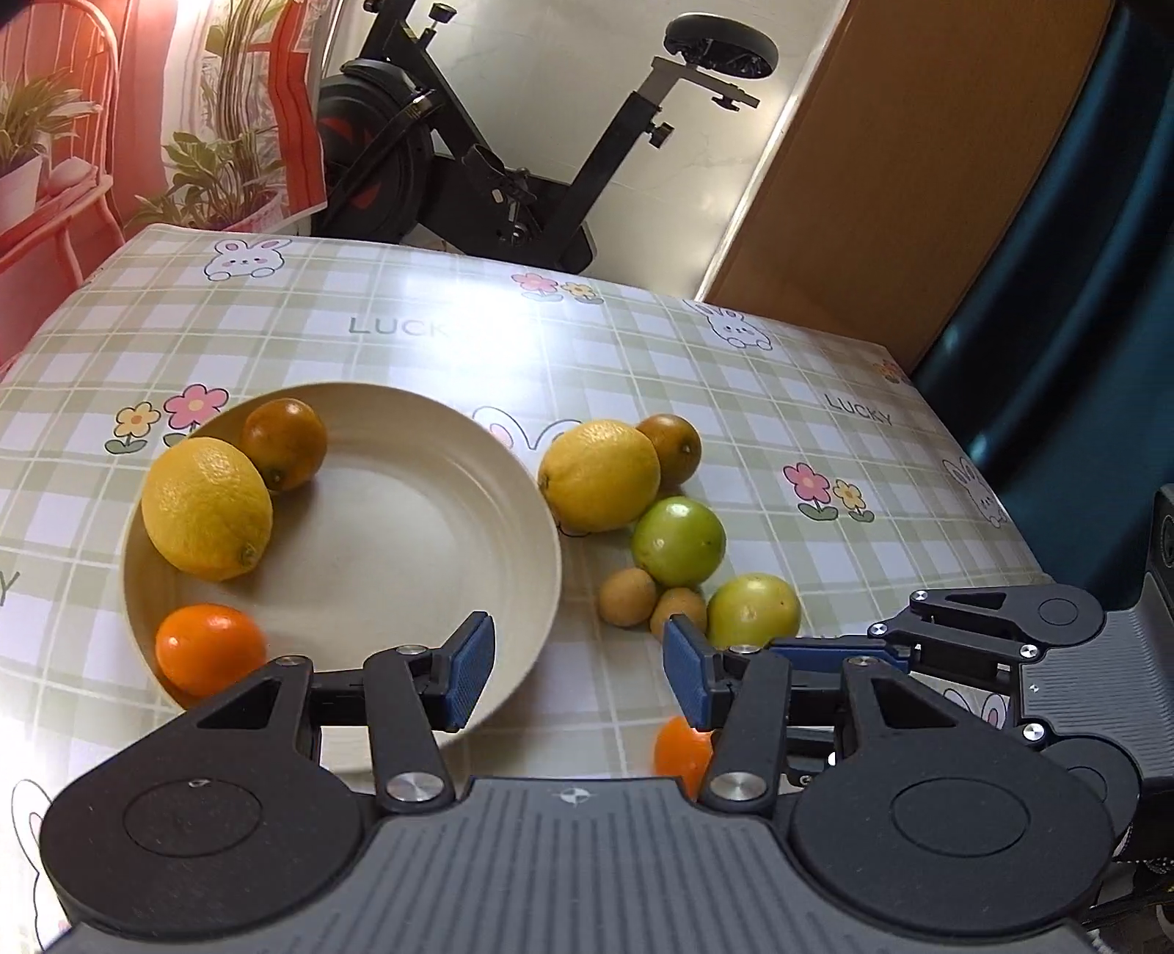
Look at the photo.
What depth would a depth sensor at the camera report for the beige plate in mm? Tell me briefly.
Roughly 252 millimetres from the viewpoint.
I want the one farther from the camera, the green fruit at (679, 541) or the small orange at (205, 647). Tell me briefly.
the green fruit
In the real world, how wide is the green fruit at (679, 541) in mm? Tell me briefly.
Just about 43 millimetres.
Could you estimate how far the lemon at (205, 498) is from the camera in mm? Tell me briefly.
Approximately 171 millimetres.
